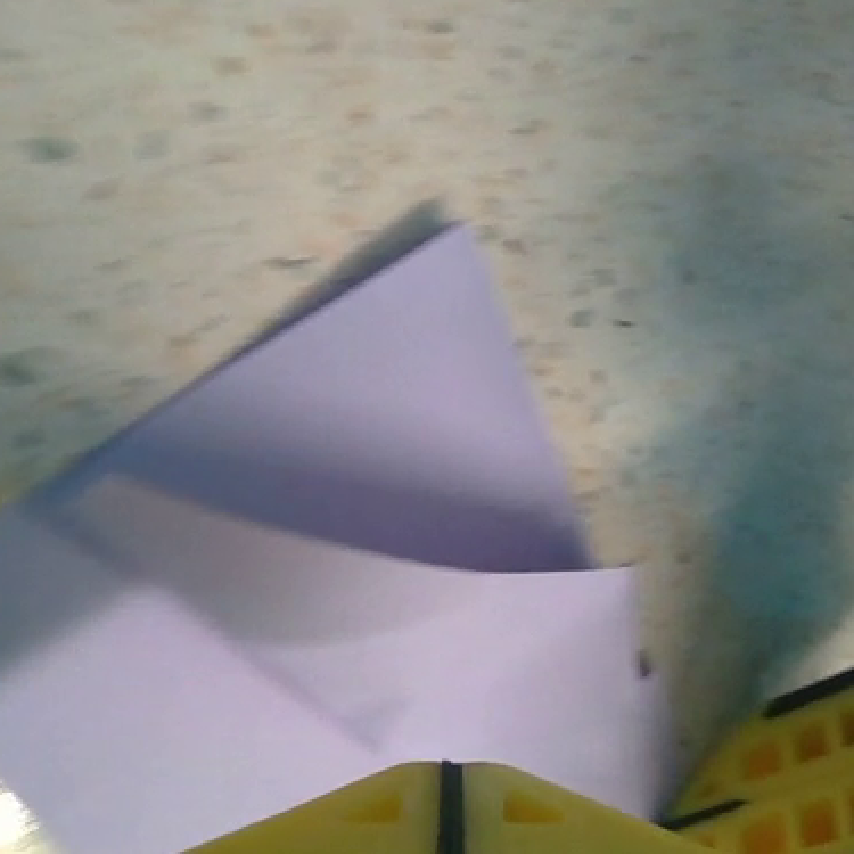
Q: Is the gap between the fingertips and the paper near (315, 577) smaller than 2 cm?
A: no
